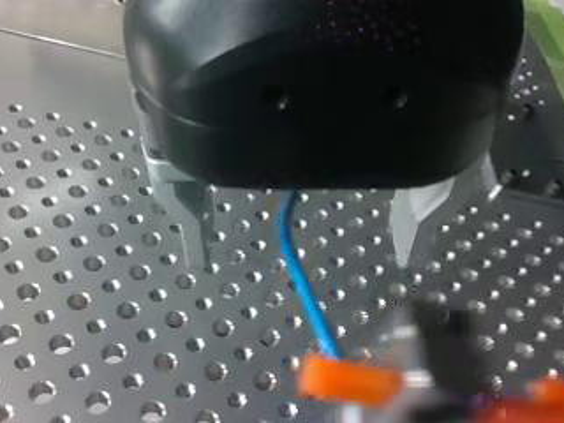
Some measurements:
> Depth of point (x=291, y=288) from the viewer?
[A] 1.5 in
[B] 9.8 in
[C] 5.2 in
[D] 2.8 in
B
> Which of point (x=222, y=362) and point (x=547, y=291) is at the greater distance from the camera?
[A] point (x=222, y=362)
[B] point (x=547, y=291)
B
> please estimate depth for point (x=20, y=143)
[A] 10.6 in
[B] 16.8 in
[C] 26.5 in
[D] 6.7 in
A
